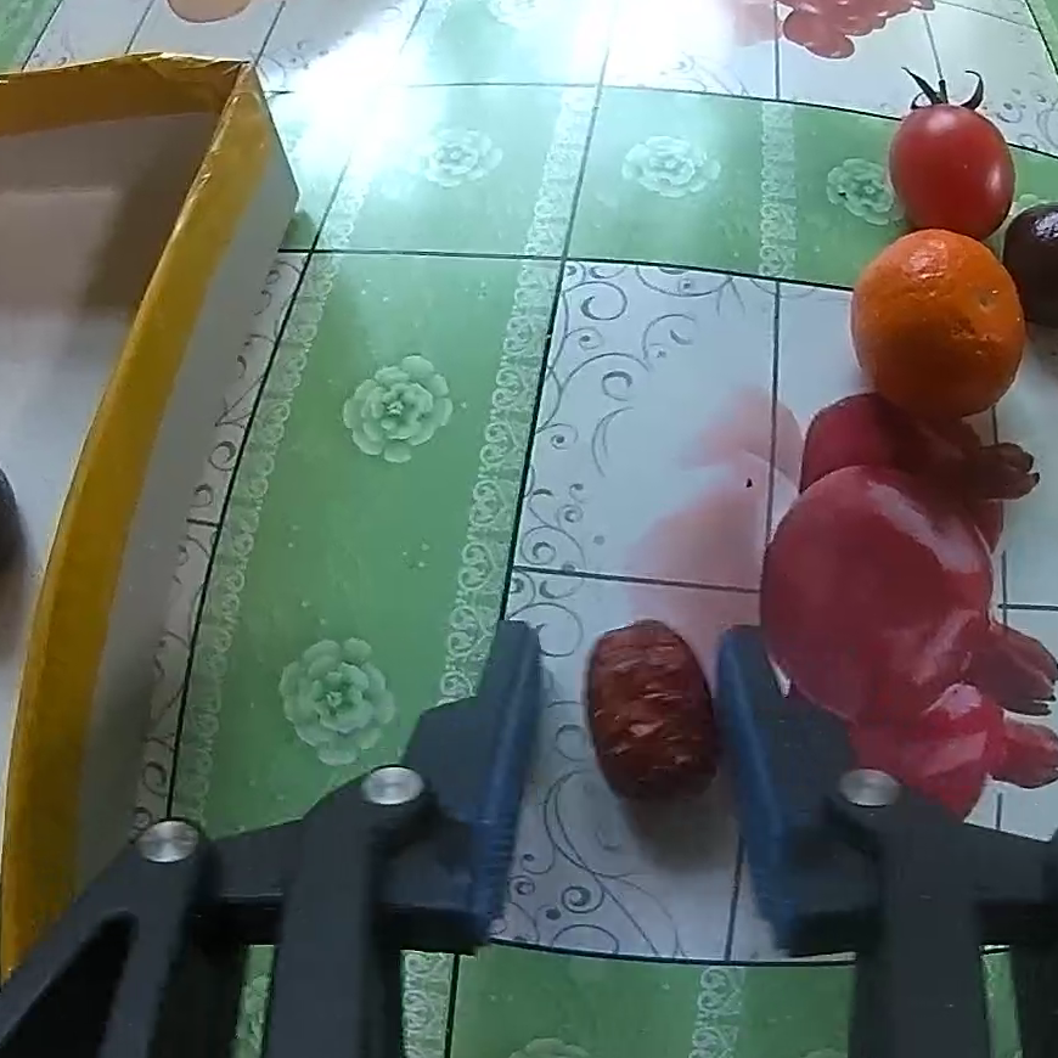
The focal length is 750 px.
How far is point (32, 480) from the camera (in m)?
0.134
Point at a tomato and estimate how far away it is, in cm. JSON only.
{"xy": [947, 151], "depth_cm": 14.3}
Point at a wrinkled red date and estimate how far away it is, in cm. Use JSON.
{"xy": [650, 710], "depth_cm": 10.7}
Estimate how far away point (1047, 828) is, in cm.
11.7
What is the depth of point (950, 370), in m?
0.127
